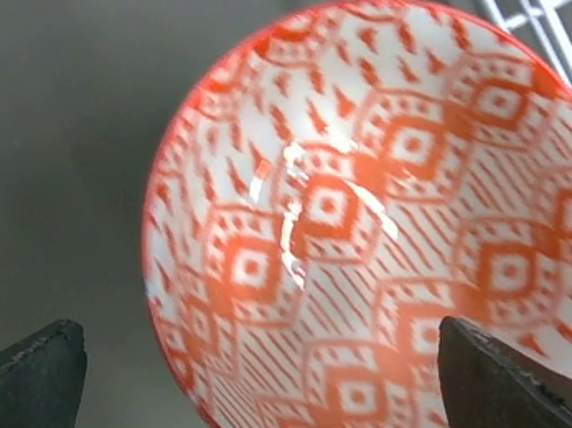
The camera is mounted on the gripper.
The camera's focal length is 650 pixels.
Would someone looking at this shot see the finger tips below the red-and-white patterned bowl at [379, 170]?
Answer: Yes.
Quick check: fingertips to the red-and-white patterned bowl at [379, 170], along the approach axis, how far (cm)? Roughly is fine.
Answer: Around 6 centimeters.
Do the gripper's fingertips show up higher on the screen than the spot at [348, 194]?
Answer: No.
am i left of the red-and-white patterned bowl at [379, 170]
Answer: Yes.
